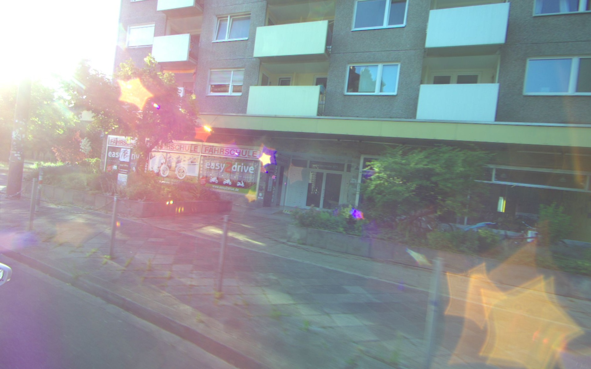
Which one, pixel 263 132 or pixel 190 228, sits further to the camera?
pixel 263 132

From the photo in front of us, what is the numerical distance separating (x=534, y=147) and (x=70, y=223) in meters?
13.4

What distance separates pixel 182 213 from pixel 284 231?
346cm

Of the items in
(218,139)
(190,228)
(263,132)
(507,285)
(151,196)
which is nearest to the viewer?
(507,285)

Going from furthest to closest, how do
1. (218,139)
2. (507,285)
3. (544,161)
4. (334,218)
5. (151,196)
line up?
(218,139), (544,161), (151,196), (334,218), (507,285)

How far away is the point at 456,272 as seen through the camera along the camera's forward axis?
20.0 feet

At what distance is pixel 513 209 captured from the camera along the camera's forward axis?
68.8 feet

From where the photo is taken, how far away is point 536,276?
5581mm

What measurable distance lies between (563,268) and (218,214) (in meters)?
9.47

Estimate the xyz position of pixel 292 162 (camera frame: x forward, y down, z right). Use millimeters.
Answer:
(17367, -1665, -231)

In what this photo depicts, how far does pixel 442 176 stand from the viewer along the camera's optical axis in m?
6.55

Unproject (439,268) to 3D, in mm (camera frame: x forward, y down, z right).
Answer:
(6197, 1491, 2916)

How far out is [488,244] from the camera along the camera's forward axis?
6124 millimetres

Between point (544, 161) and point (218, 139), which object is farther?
point (218, 139)

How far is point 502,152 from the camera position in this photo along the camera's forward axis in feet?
36.1

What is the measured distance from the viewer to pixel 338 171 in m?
16.2

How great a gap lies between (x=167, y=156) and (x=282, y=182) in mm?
6679

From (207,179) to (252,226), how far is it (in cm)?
830

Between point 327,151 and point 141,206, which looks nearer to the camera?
point 141,206

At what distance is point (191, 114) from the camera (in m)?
13.4

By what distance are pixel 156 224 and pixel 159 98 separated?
5.18 meters

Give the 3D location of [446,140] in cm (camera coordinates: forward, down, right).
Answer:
(1069, -175, 526)

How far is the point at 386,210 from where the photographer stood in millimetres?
7005
